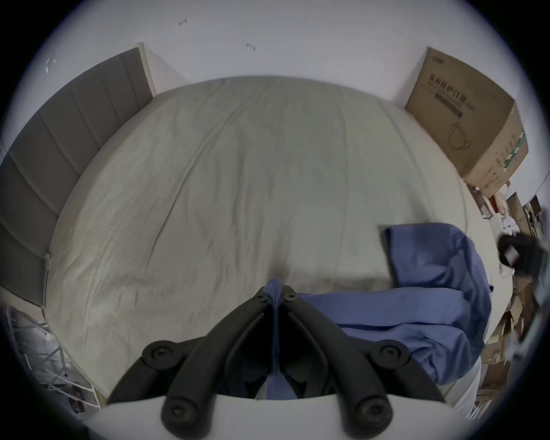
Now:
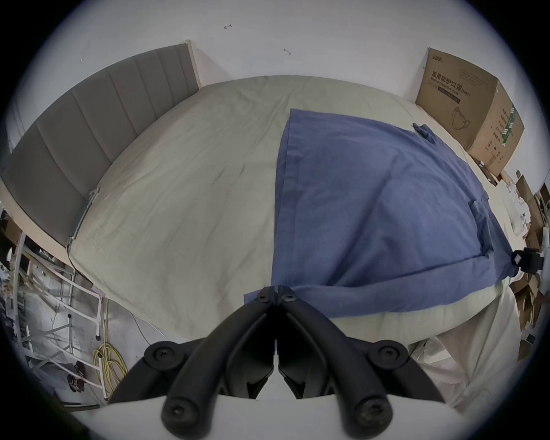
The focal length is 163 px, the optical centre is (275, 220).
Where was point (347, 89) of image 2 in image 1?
[319, 96]
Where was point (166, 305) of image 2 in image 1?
out of view
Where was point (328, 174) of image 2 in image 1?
hidden
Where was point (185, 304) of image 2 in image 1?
out of view
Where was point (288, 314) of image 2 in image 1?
on the gripper
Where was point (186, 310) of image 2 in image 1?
out of view
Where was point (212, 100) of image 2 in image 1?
[148, 126]
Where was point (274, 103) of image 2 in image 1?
[203, 138]
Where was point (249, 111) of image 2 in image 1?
[168, 157]
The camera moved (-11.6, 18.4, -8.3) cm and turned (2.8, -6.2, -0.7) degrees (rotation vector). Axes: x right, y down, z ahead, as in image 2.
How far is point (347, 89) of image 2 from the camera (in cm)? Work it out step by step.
Same point in image 1: (319, 96)
Lens distortion: too large to triangulate
Depth ≈ 54.0 cm
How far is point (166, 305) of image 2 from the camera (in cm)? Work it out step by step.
Same point in image 1: out of view, so can't triangulate
Depth ≈ 14.2 cm
